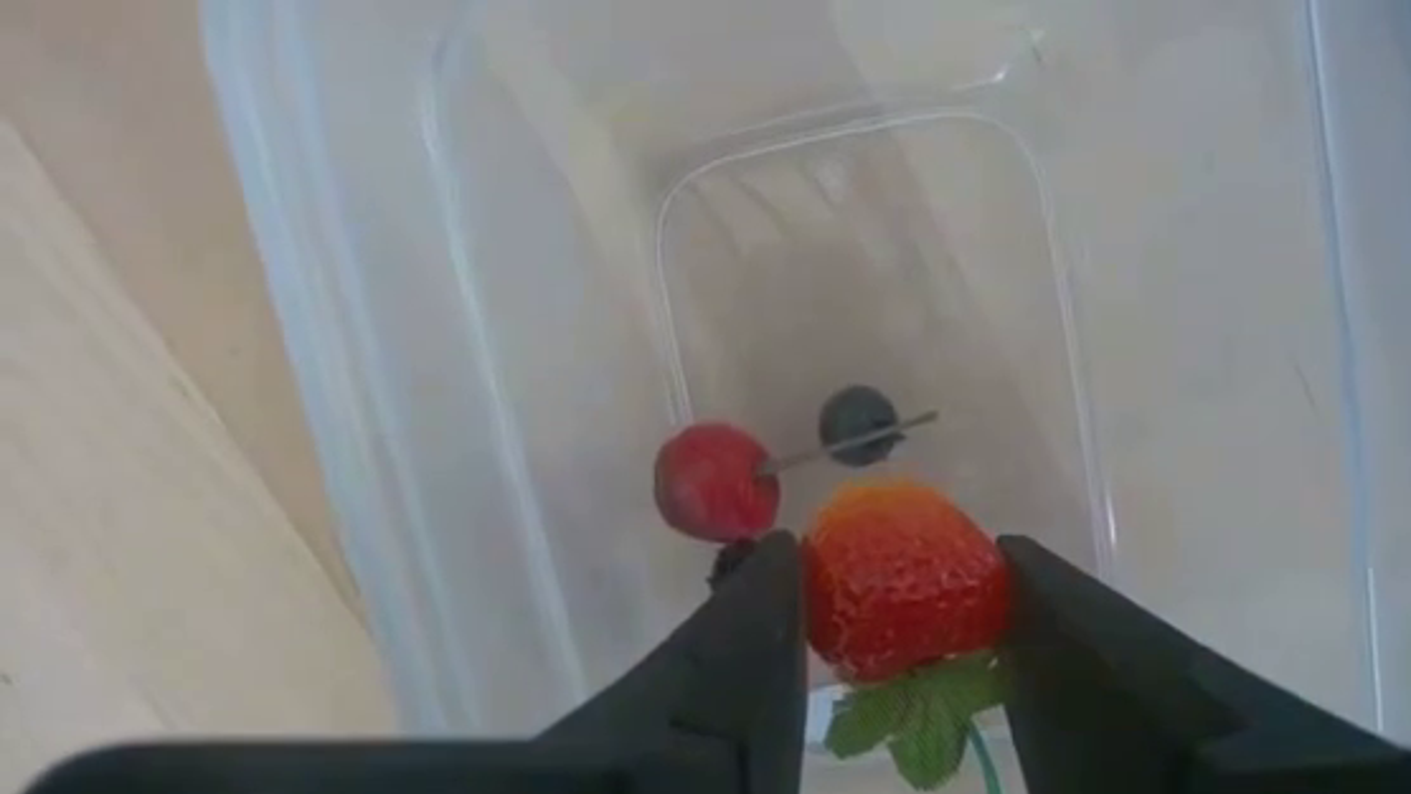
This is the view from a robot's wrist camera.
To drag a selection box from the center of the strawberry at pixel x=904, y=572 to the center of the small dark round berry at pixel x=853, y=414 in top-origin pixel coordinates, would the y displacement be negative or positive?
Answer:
Negative
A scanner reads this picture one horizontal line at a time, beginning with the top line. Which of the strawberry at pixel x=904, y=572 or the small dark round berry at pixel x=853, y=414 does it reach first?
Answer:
The small dark round berry
